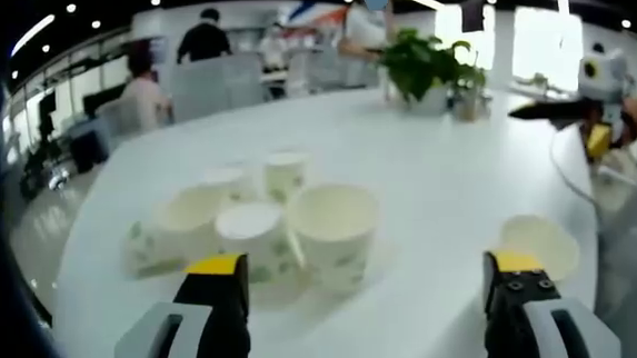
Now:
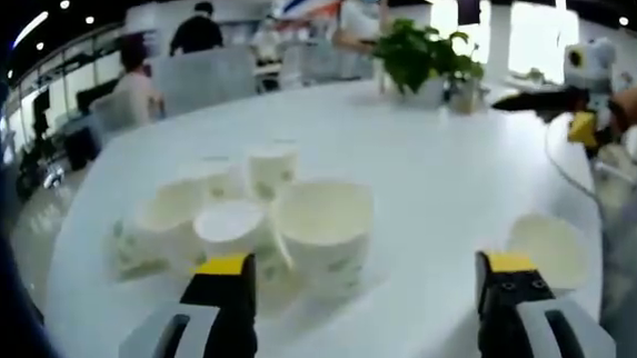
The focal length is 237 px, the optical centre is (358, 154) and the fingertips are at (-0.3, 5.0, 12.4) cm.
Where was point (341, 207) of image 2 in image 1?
[349, 209]
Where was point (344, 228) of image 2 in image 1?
[351, 227]
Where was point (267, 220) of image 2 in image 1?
[282, 221]
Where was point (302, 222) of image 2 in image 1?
[314, 222]
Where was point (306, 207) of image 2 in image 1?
[317, 209]
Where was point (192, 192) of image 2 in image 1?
[212, 196]
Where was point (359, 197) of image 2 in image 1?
[365, 200]
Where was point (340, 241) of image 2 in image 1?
[348, 240]
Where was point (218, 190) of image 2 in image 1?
[235, 194]
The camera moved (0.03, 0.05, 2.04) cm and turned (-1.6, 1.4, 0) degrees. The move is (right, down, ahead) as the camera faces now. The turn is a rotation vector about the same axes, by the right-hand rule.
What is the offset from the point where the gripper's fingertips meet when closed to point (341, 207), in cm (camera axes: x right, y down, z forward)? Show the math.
Match in image 1: (349, 209)
Lens distortion: small
Corrected for the turn = (349, 209) rotated by (1.6, -1.4, 0) degrees = (343, 202)
Shift in y = 202 − 207 = -5 px, too small to triangulate
Depth by eye ≈ 16.0 cm
Right of the camera = (x − centre x) × depth / focal length = (341 − 358) × 16.0 / 237 = -1.1 cm
Down from the camera = (y − centre y) × depth / focal length = (207 − 154) × 16.0 / 237 = 3.6 cm
Offset = (right, down, depth) − fingertips = (-1.1, 3.6, 16.0) − (-0.3, 5.0, 12.4) = (-0.8, -1.4, 3.6) cm
If I closed now, would that point be between the fingertips? no
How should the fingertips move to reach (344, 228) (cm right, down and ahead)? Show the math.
Match in image 1: (351, 227)
Lens distortion: small
Corrected for the turn = (351, 227) rotated by (1.6, -1.4, 0) degrees = (345, 220)
Shift in y = 220 − 228 = -8 px, too small to triangulate
Depth by eye ≈ 14.2 cm
Right of the camera ≈ -0.9 cm
Down from the camera ≈ 4.6 cm
Offset = (right, down, depth) − fingertips = (-0.9, 4.6, 14.2) − (-0.3, 5.0, 12.4) = (-0.6, -0.4, 1.8) cm
If I closed now, would that point be between the fingertips? no
